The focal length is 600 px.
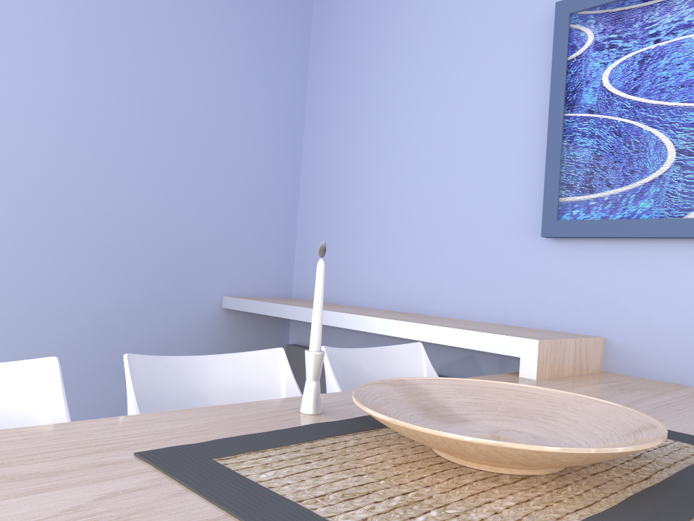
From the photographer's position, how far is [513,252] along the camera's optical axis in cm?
244

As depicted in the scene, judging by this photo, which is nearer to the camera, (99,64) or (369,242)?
(99,64)

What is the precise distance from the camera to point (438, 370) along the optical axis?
2685mm

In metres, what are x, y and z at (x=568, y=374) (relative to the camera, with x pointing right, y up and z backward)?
(0.73, -0.38, -1.98)

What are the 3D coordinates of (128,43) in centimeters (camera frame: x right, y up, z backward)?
(-101, 101, -279)

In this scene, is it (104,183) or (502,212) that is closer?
(502,212)

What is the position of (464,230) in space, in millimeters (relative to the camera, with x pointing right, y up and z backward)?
(515, 132, -2631)

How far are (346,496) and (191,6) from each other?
112 inches

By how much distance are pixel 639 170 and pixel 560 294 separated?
20.9 inches

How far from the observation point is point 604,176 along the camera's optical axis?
2120 millimetres

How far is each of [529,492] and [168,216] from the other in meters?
2.47

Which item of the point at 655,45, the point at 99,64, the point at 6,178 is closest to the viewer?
the point at 655,45

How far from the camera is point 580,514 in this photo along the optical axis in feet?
2.48

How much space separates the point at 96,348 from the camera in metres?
2.73

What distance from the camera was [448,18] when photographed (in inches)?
109

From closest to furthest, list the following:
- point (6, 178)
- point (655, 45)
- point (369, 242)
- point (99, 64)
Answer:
point (655, 45) < point (6, 178) < point (99, 64) < point (369, 242)

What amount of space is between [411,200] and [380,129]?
440 mm

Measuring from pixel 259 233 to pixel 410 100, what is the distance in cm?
109

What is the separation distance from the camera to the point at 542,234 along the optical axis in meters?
2.28

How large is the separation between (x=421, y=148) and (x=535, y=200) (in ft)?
2.20

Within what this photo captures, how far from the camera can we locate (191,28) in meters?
3.00

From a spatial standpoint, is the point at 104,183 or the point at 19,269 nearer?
the point at 19,269

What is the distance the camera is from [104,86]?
2.72 m
